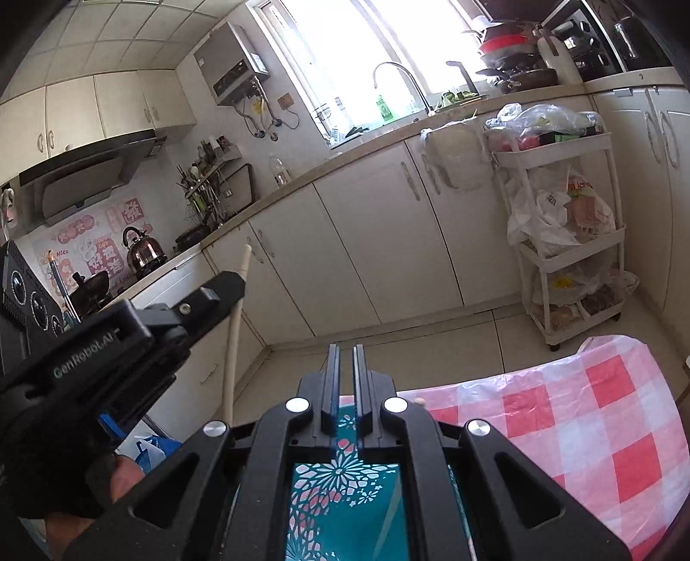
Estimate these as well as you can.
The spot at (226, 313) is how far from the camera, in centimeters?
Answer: 12.4 centimeters
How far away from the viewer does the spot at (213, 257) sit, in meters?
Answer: 1.279 meters
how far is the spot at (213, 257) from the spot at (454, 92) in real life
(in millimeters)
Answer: 1359 millimeters
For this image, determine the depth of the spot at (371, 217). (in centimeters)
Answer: 93.7 centimeters
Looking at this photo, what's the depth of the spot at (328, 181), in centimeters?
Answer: 91.5 centimeters
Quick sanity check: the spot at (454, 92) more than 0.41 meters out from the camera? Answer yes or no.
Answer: yes
